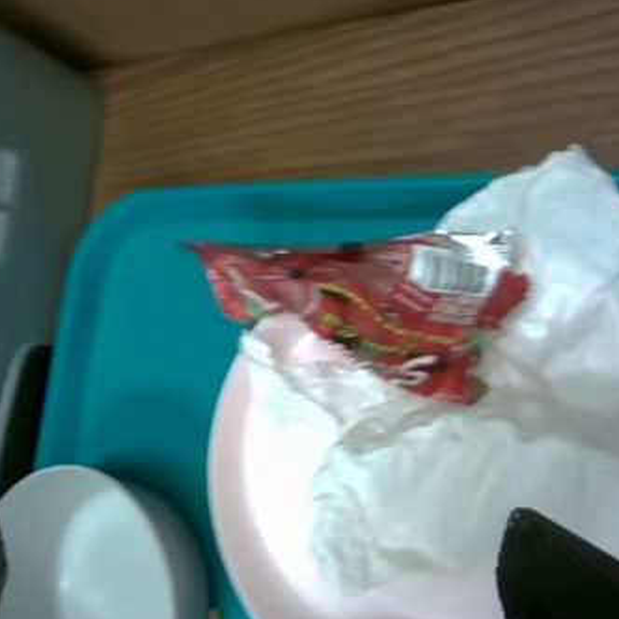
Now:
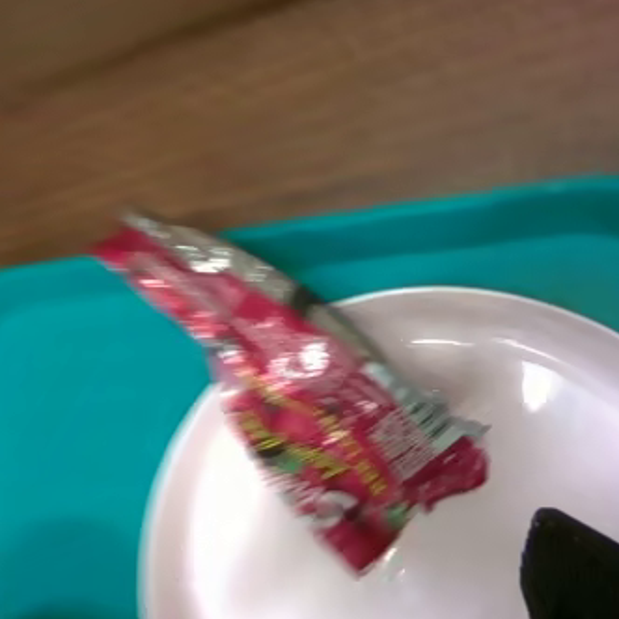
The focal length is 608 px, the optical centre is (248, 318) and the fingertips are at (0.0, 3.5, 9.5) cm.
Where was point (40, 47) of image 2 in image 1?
[201, 24]
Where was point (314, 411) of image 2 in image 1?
[377, 312]
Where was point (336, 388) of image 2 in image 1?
[391, 294]
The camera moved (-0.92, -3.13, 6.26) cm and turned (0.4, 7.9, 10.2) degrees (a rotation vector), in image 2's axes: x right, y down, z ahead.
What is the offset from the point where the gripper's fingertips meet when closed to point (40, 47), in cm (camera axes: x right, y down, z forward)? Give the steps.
Same point in image 1: (201, 24)
Lens distortion: small
Without the rotation = (201, 24) rotated by (-0.4, -7.9, -10.2) degrees = (63, 42)
Shift in x = 63 - 40 = 23 px
Pixels from centre = 63 - 248 = -185 px
Depth = (focal length * move right - pixels from centre * move ahead) / shift = (608 * (-0.92) - (-185) * 6.26) / 23 = (-559.36 - (-1158.1)) / 23 = 598.74 / 23 = 26.0 cm
Right of the camera = (x - centre x) * depth / focal length = (40 - 248) * 26.0 / 608 = -8.9 cm
Down from the camera = (y - centre y) * depth / focal length = (47 - 318) * 26.0 / 608 = -11.6 cm
From the fingertips = (right, down, depth) - fingertips = (-8.9, -11.6, 26.0) - (0.0, 3.5, 9.5) = (-8.9, -15.1, 16.5) cm
Between the fingers? no
